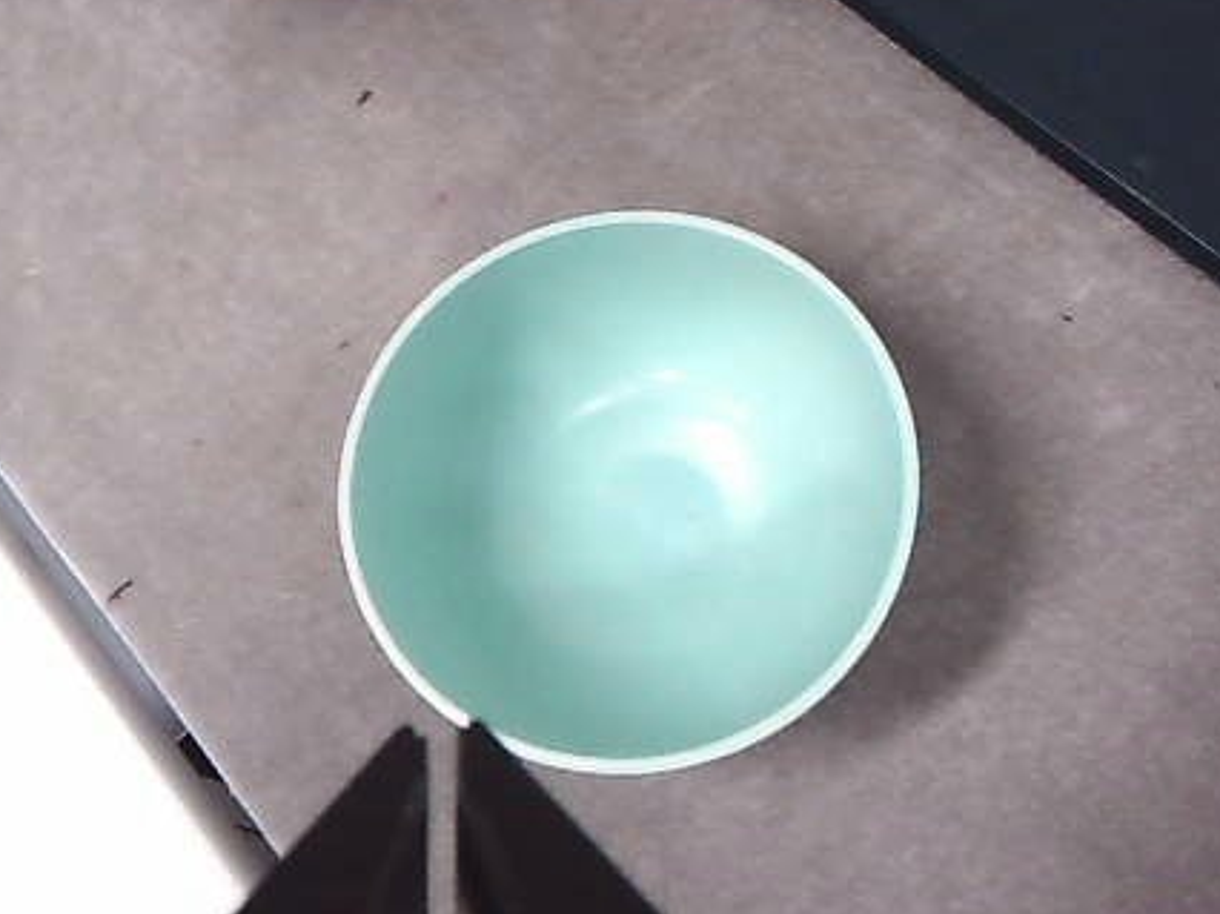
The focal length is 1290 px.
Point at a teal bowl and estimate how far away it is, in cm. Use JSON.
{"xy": [631, 482], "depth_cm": 32.3}
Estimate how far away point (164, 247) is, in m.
0.38
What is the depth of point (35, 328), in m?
0.39
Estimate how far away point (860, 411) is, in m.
0.28
